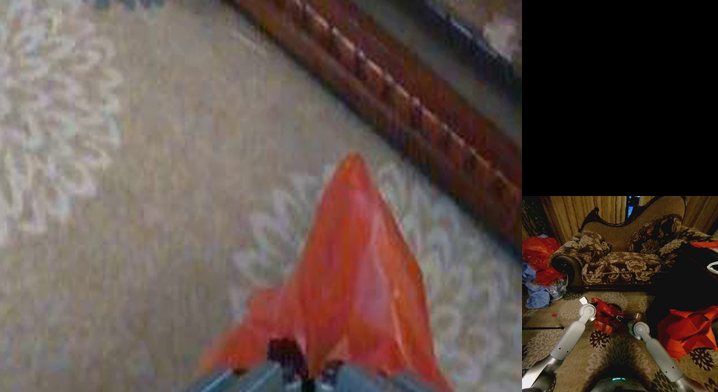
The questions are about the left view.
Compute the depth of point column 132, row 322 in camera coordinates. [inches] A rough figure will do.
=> It's 23 in away.
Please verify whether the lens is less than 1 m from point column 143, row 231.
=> yes
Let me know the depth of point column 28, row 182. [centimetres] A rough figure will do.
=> Approximately 61 cm.
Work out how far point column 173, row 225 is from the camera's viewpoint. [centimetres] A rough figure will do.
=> I'd estimate 65 cm.
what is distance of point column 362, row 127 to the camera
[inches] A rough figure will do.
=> That's 33 in.
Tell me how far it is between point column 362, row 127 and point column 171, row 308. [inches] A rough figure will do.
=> Roughly 15 in.
